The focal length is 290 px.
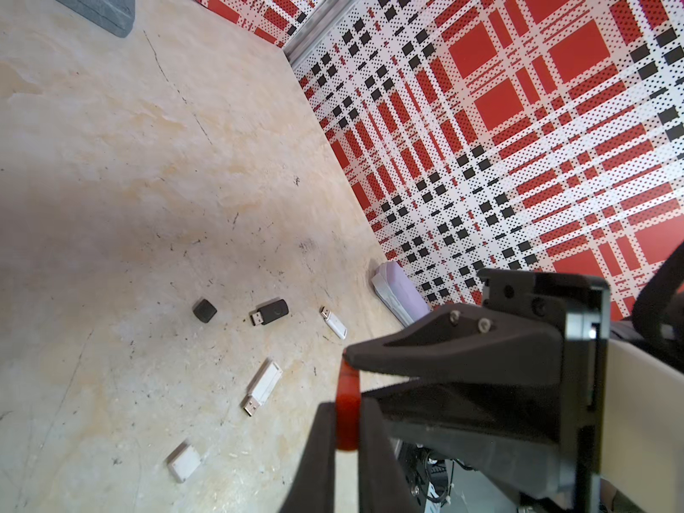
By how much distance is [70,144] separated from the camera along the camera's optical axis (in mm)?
244

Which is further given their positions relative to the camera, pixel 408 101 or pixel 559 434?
pixel 408 101

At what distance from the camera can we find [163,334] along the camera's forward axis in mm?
246

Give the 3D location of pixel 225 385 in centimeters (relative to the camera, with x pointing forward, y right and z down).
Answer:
(27.1, -10.8, 11.2)

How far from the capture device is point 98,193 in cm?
24.6

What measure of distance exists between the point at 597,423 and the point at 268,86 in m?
0.608

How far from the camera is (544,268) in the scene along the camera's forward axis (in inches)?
24.60

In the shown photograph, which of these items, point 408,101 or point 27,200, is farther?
point 408,101

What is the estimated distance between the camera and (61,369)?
0.628ft

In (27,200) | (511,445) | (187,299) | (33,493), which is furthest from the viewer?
(187,299)

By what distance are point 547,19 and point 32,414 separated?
825 mm

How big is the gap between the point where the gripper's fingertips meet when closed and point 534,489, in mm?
81

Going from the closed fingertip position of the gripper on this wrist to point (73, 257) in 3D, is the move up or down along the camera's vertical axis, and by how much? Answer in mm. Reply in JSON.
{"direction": "up", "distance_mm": 49}

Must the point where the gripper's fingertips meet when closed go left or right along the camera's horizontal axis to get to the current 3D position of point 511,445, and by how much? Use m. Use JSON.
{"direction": "right", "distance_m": 0.063}

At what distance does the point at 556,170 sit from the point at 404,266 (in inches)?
14.84

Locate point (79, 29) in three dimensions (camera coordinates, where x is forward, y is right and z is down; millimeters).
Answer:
(286, -260, -211)

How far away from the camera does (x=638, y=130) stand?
1.657 feet

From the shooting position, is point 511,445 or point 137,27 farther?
point 137,27

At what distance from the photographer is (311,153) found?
0.580m

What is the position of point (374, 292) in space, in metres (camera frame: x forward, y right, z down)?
(0.569, 0.065, 0.065)

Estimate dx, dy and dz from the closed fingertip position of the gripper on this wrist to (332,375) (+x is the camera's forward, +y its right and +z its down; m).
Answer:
(0.293, -0.014, 0.100)

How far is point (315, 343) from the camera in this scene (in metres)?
0.386

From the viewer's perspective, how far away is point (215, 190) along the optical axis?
1.142ft

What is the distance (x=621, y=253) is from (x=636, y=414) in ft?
2.115

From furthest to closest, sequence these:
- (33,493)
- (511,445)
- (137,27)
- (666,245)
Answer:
1. (666,245)
2. (137,27)
3. (33,493)
4. (511,445)

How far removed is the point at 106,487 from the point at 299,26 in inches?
31.31

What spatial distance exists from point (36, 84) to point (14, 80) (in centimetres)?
1.2
